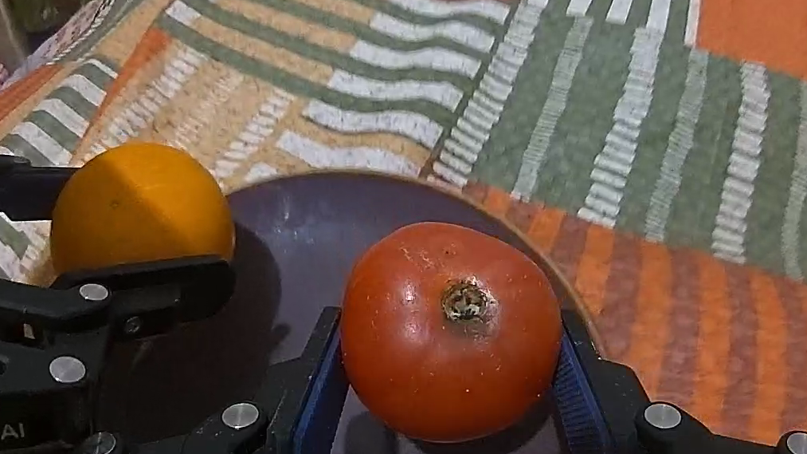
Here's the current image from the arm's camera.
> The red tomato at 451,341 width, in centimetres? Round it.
5 centimetres
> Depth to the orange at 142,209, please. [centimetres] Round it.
12 centimetres
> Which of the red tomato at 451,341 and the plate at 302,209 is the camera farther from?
the plate
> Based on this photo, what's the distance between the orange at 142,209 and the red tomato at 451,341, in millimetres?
97 millimetres
